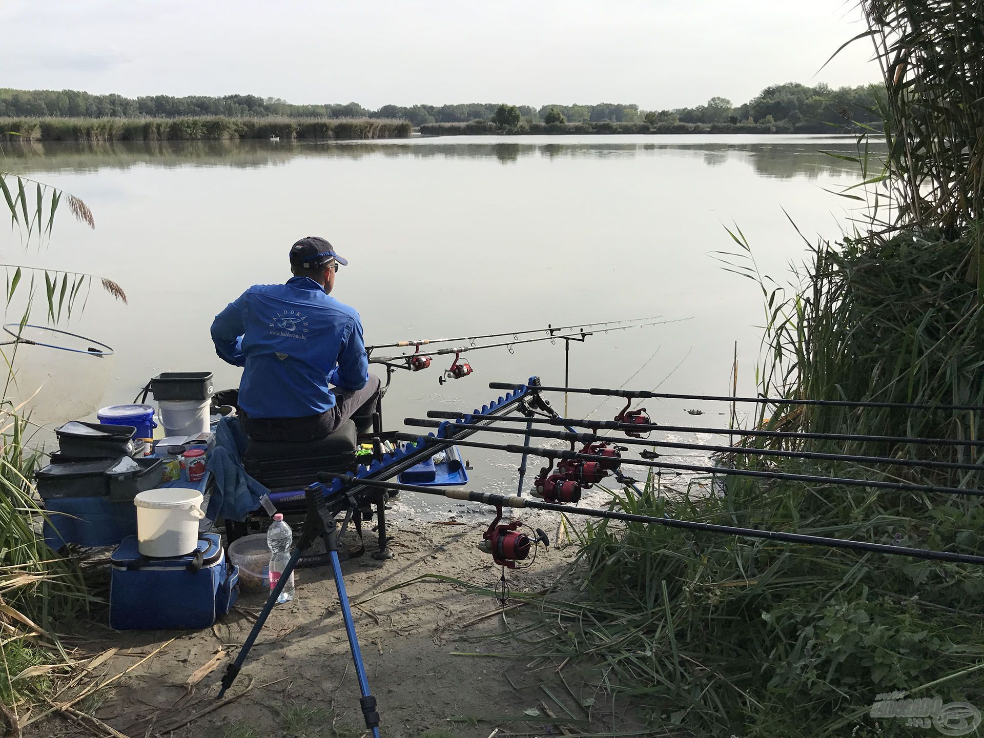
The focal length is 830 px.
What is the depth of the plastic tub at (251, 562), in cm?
309.4
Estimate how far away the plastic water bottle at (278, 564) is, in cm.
302.1
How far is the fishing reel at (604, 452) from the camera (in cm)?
300.0
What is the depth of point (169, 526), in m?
2.70
